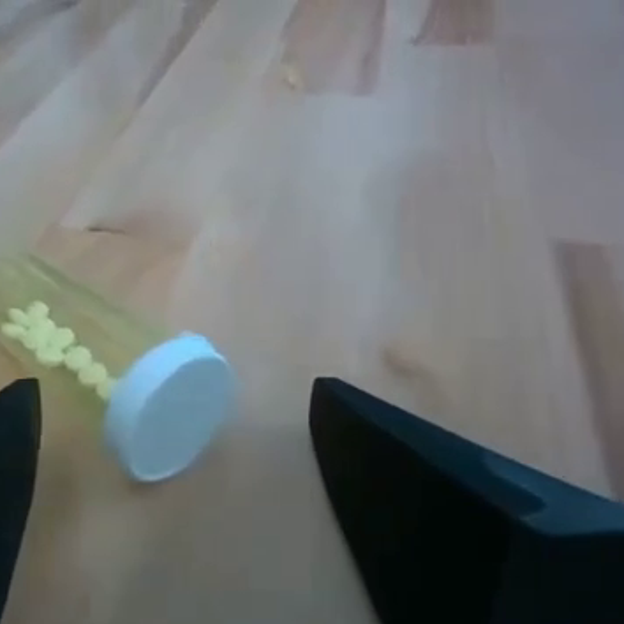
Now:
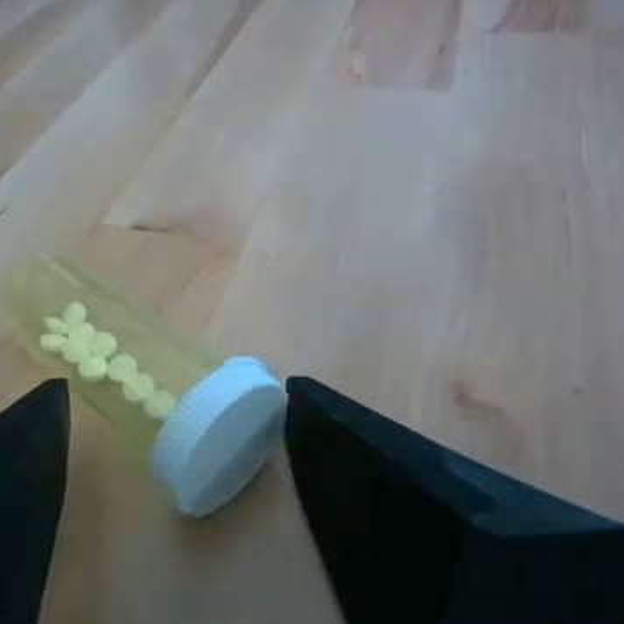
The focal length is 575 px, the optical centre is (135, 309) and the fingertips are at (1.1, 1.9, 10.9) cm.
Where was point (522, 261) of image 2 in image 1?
[441, 246]
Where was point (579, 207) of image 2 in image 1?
[489, 196]
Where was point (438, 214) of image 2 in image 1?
[366, 208]
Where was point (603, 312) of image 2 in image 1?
[512, 285]
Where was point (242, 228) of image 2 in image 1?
[191, 224]
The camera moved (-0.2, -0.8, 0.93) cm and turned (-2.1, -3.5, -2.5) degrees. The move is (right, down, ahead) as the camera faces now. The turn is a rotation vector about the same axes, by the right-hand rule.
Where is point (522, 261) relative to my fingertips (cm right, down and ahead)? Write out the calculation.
Same point in image 1: (441, 246)
Lens distortion: small
Corrected for the turn = (441, 246) rotated by (2.1, 3.5, 2.5) degrees = (492, 237)
Disparity in x = 492 - 522 = -30 px
Pixels from centre = 492 - 135 = 357 px
Depth = (focal length * move right - pixels from centre * move ahead) / disparity = (575 * (-0.2) - 357 * 0.93) / (-30) = (-115 - 332.01) / (-30) = -447.01 / (-30) = 14.9 cm
Right of the camera ~ 10.2 cm
Down from the camera ~ -1.3 cm
Offset = (right, down, depth) - fingertips = (10.2, -1.3, 14.9) - (1.1, 1.9, 10.9) = (9.1, -3.2, 4.0) cm
Between the fingers? no
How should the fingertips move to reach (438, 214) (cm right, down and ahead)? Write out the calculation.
Same point in image 1: (366, 208)
Lens distortion: small
Corrected for the turn = (366, 208) rotated by (2.1, 3.5, 2.5) degrees = (415, 194)
Disparity in x = 415 - 438 = -23 px
Pixels from centre = 415 - 135 = 280 px
Depth = (focal length * move right - pixels from centre * move ahead) / disparity = (575 * (-0.2) - 280 * 0.93) / (-23) = (-115 - 260.4) / (-23) = -375.4 / (-23) = 16.3 cm
Right of the camera = (x - centre x) * depth / focal length = (438 - 135) * 16.3 / 575 = 8.6 cm
Down from the camera = (y - centre y) * depth / focal length = (214 - 309) * 16.3 / 575 = -2.7 cm
Offset = (right, down, depth) - fingertips = (8.6, -2.7, 16.3) - (1.1, 1.9, 10.9) = (7.5, -4.6, 5.4) cm
Between the fingers? no
